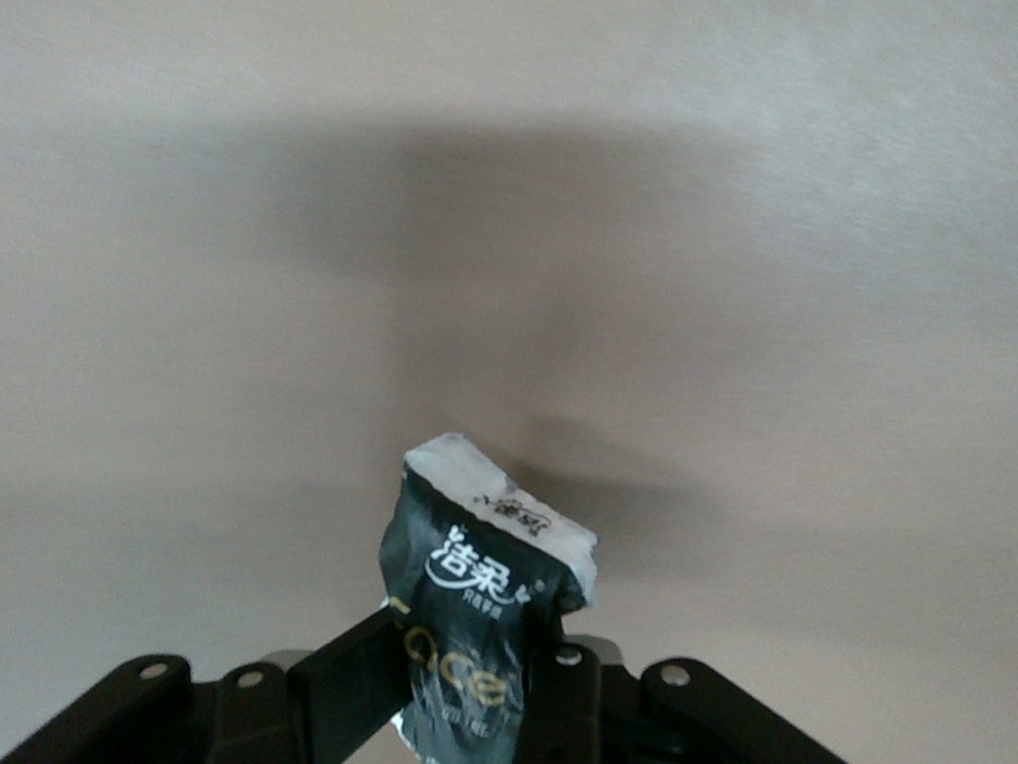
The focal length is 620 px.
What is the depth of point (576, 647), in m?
0.119
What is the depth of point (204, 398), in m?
0.185
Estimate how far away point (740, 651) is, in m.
0.178
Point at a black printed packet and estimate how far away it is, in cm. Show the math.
Pixel: (485, 565)
Endpoints: (385, 583), (557, 630)
Apparent size = √((557 − 385)² + (630 − 583)²) = 178 px
Actual size ≈ 3.8 cm
Depth = focal length × actual size ÷ apparent size = 620 × 3.8 ÷ 178 = 13.2 cm
